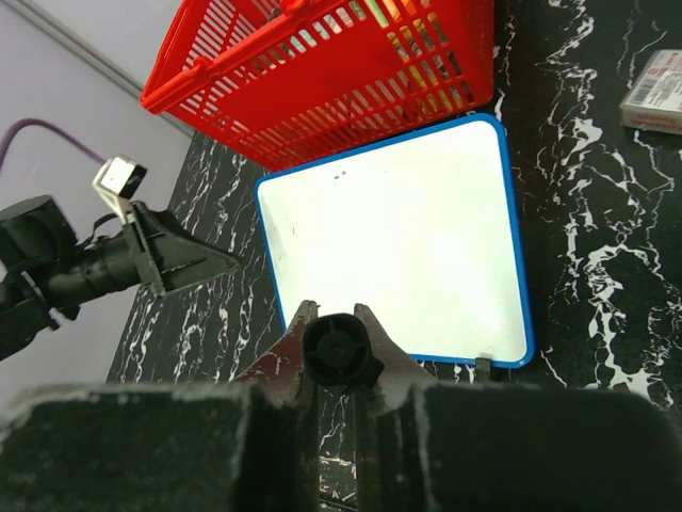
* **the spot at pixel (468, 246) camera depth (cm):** 35
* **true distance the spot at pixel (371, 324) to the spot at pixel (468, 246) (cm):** 25
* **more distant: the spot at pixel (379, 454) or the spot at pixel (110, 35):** spot at pixel (110, 35)
